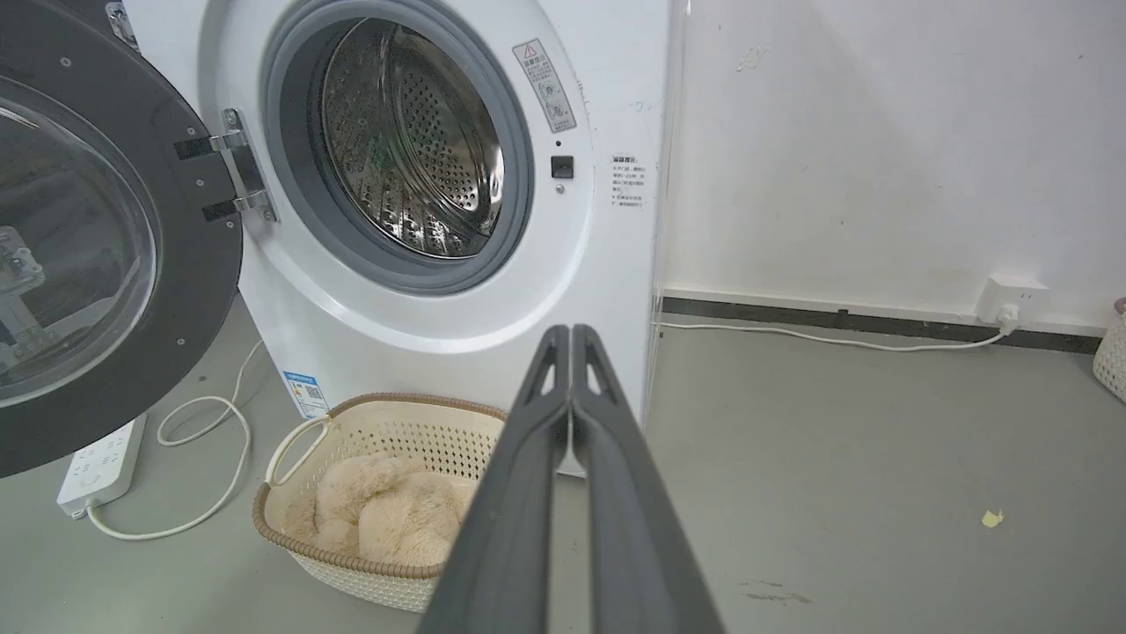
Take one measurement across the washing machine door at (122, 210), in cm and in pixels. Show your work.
Physical span ≈ 41.8 cm
Endpoints: (122, 39), (122, 425)
Apparent span = 425 - 39 = 386 px
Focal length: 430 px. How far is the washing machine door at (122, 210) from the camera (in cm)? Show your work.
Distance = focal length * physical span / apparent span = 430 * 41.8 / 386 = 46.6 cm
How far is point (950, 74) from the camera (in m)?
0.689
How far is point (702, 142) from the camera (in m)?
0.846
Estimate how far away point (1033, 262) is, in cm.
79.9
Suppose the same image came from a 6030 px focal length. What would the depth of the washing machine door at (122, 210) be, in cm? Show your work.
Distance = focal length * physical span / apparent span = 6030 * 41.8 / 386 = 653.0 cm
